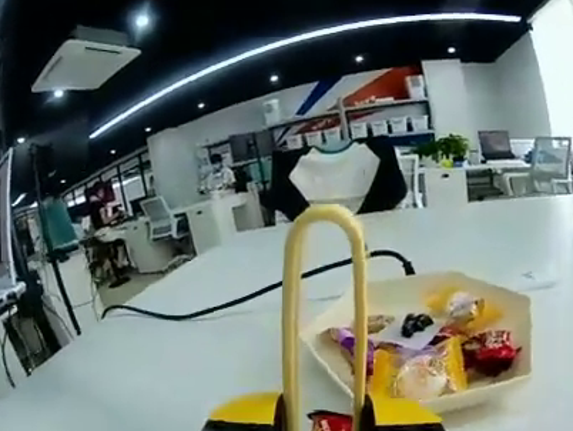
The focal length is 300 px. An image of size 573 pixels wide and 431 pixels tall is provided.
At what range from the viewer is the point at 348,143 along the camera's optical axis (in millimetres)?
1067

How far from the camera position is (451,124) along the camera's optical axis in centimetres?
400.3

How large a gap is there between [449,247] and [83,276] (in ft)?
6.17

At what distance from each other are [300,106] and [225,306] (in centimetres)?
511.8

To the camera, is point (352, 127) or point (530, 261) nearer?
point (530, 261)

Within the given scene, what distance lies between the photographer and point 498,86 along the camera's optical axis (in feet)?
12.09

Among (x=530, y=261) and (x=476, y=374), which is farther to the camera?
(x=530, y=261)

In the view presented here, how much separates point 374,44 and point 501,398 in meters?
4.94

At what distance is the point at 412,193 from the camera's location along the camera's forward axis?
2173 mm

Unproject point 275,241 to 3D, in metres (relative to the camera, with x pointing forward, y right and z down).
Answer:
(0.799, -0.029, 0.070)

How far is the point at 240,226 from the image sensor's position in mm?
3734

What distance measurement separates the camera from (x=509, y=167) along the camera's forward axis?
210.3 cm

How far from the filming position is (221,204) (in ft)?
11.20

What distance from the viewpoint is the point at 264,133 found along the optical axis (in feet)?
13.10

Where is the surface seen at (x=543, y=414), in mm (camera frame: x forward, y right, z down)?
(111, 172, 129)

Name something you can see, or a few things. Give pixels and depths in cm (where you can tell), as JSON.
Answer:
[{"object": "pale tray", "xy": [499, 381]}, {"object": "white table", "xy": [128, 390], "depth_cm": 25.2}]

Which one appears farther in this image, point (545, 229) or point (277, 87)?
point (277, 87)

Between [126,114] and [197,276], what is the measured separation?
15.492 feet
